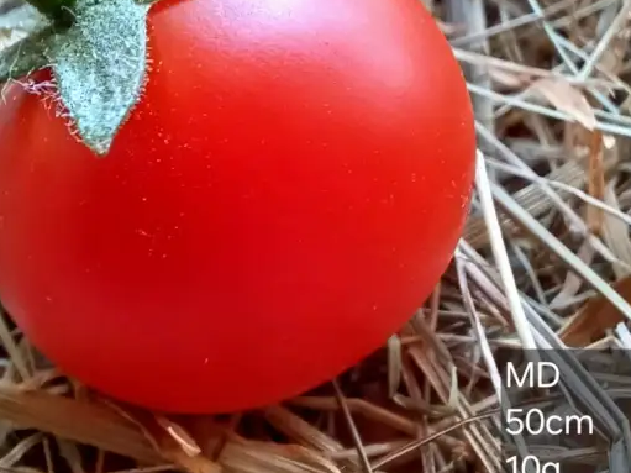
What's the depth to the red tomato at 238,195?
Close to 8.6cm.
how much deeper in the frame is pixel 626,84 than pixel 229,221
By about 2.9cm.
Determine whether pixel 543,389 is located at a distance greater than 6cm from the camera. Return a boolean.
True
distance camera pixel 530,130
Its depth is about 11.4cm.
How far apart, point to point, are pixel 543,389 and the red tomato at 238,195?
I get 2.4cm.
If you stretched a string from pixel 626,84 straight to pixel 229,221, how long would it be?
Around 3.9cm, point to point.
